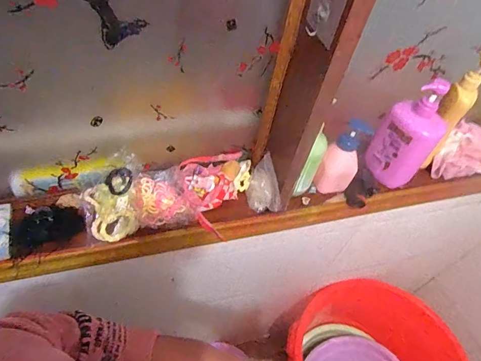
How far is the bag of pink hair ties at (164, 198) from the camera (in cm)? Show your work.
Opposite edges: (135, 210), (193, 211)
Real span ≈ 10.7 cm
Span in the image = sqrt((193 - 135)^2 + (211 - 210)^2) = 58 px
Focal length ≈ 360 px
Depth = focal length * real span / span in the image = 360 * 10.7 / 58 = 66.4 cm
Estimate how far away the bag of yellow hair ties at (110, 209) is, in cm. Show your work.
Opposite edges: (113, 169), (113, 242)
Real span ≈ 12.9 cm
Span in the image = 242 - 169 = 73 px
Depth = focal length * real span / span in the image = 360 * 12.9 / 73 = 63.6 cm
